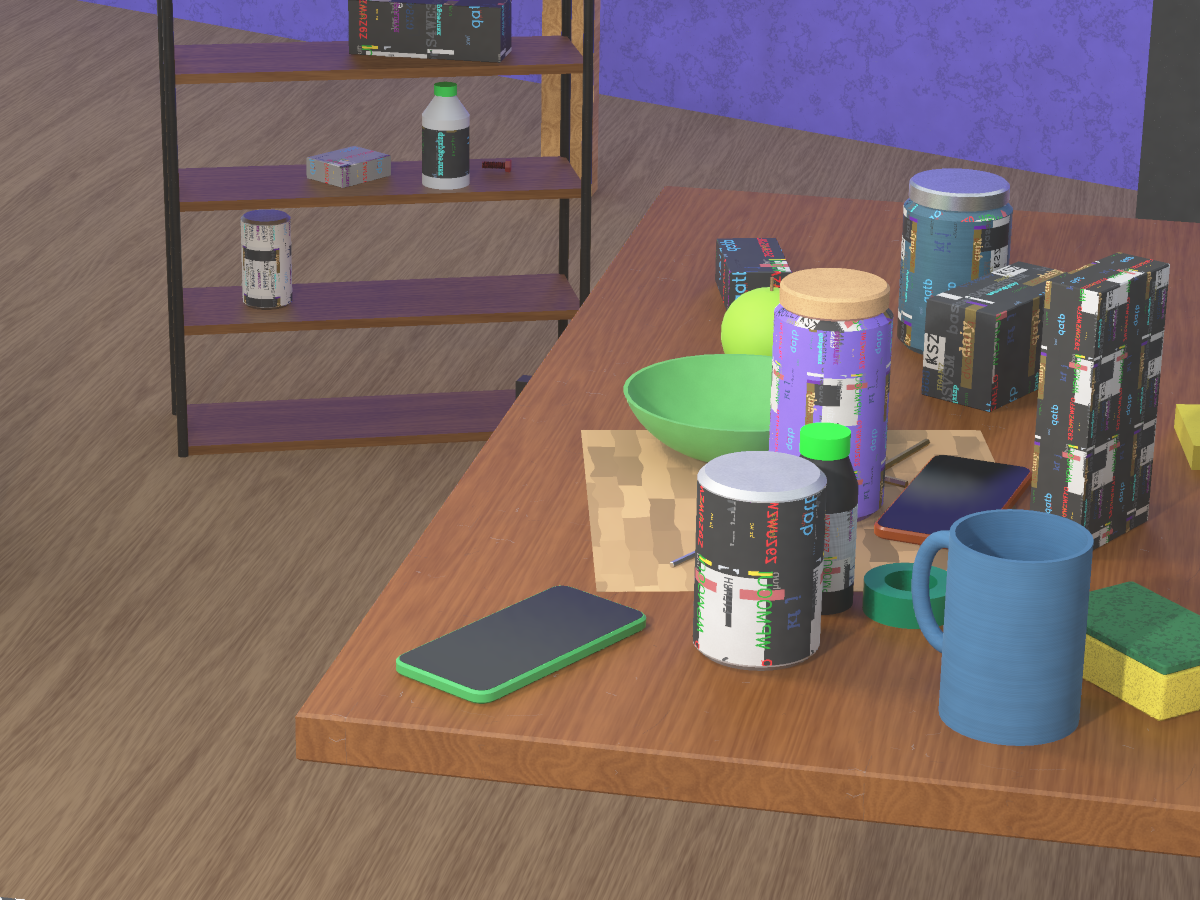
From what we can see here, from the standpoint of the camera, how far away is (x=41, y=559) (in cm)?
358.5

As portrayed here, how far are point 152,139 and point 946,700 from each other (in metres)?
4.023

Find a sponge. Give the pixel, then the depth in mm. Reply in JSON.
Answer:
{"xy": [1143, 650], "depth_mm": 1648}

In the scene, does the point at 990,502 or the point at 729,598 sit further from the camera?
the point at 990,502

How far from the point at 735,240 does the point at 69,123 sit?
11.130ft

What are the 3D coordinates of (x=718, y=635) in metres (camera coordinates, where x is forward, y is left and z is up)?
(1.695, -0.068, -0.106)

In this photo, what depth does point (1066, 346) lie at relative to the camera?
71.83 inches

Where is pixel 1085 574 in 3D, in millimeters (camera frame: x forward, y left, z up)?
(1596, -262, -67)

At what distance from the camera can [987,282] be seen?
7.091 feet

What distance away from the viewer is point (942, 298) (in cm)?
212.3

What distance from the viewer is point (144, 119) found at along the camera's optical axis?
559.7 centimetres

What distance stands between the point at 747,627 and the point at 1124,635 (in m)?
0.212

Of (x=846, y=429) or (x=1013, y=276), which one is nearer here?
(x=846, y=429)

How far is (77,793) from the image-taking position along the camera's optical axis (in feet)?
9.884

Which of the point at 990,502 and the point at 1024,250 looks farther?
the point at 1024,250

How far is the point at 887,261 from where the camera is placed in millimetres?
2460

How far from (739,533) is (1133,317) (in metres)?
0.333

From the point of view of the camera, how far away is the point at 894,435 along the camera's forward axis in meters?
2.067
